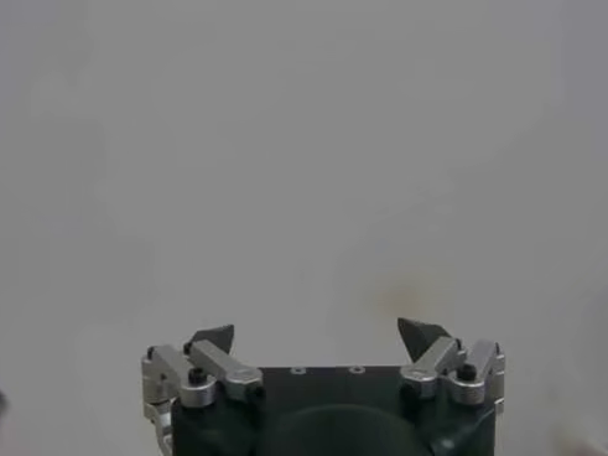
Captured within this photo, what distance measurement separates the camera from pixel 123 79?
2.215 ft

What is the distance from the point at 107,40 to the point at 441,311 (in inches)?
27.31

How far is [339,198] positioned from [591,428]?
47.4 centimetres

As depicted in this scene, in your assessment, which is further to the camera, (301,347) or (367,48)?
(367,48)

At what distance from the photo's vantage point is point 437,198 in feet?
2.010

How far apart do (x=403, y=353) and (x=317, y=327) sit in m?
0.127

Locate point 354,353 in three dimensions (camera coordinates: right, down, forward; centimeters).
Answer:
(7.3, 18.0, 58.2)

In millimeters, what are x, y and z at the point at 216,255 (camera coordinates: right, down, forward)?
(-132, 42, 613)

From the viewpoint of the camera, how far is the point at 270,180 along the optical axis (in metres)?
0.627

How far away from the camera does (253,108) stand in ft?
2.120

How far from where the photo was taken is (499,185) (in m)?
0.613

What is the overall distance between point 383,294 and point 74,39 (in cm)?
65.9

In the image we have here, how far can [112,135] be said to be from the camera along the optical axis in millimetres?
658

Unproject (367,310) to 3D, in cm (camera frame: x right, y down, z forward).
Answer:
(9.1, 12.0, 59.1)

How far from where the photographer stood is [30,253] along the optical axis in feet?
2.076

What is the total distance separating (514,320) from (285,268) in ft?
1.109

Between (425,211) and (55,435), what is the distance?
63.2cm

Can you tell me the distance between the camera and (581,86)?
0.633 meters

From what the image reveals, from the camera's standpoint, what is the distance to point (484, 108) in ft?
2.071

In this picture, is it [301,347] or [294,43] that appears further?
[294,43]
